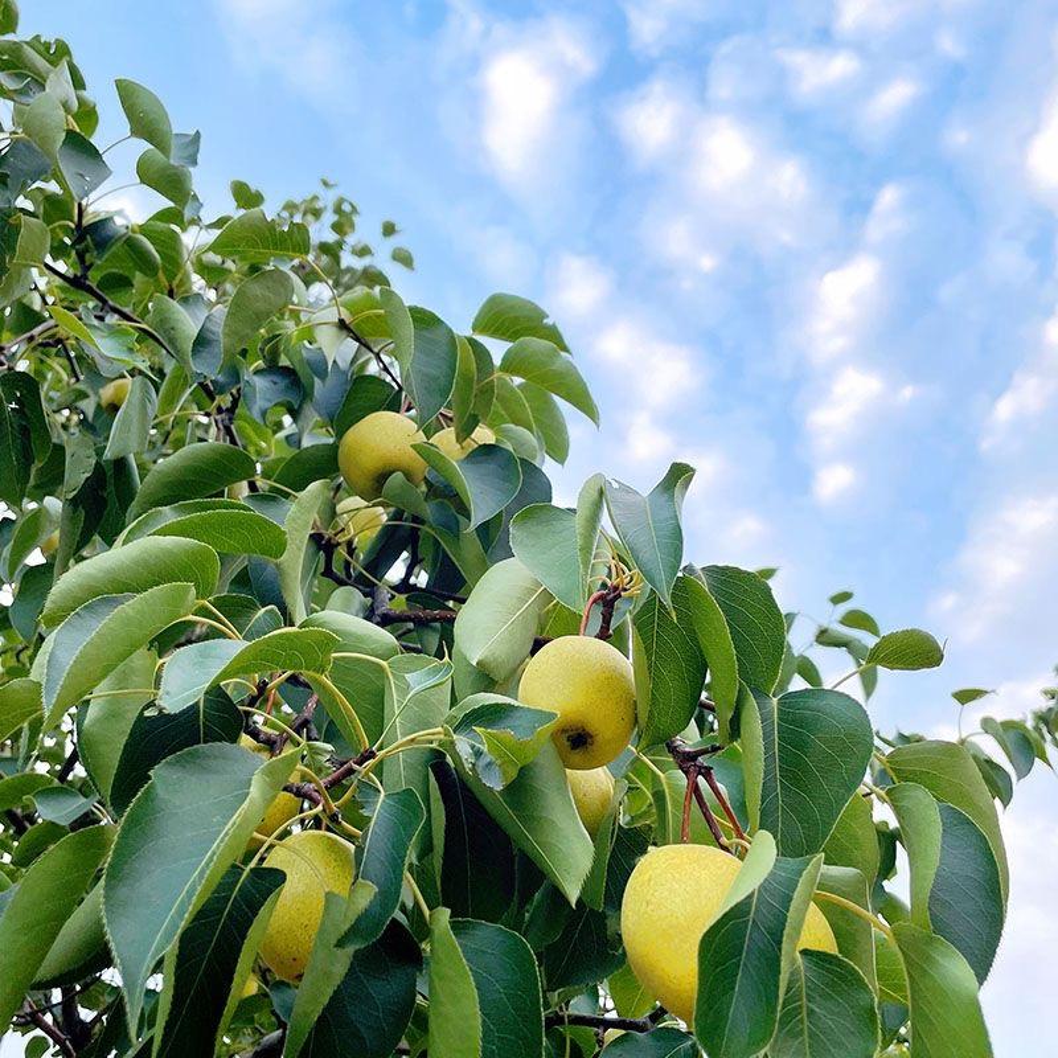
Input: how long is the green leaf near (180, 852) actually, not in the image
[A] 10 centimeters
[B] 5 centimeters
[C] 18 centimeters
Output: A
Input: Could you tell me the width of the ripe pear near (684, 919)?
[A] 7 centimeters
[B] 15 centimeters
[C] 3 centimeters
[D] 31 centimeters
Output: A
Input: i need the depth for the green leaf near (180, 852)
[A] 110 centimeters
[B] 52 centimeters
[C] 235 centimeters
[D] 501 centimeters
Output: B
